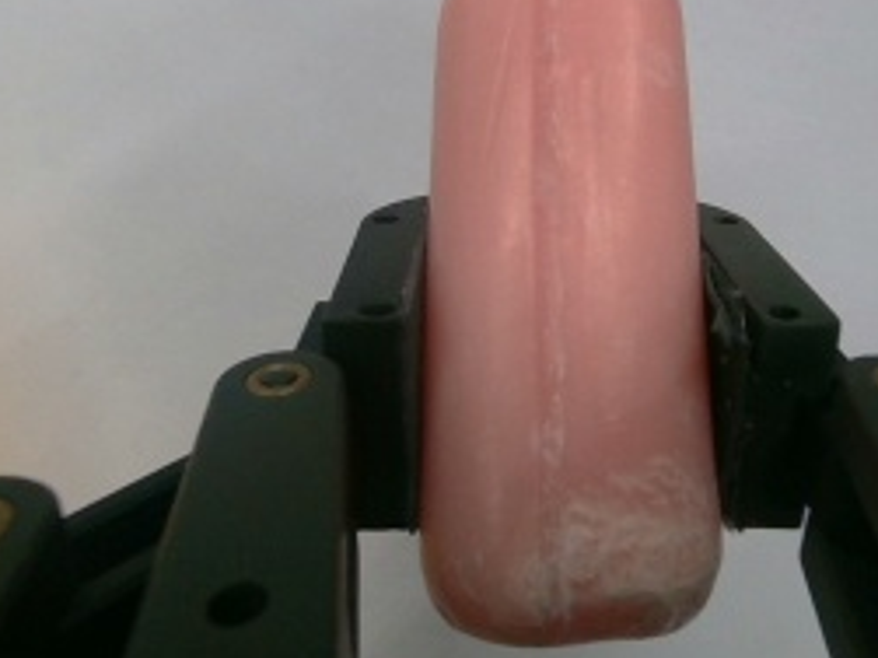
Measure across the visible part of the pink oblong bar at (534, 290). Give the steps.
Real size ≈ 3.2 cm
Opposite edges: (428, 290), (701, 290)
Size in pixels = 701 − 428 = 273 px
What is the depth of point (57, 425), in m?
0.18
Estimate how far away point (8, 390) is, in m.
0.18
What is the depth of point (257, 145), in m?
0.20
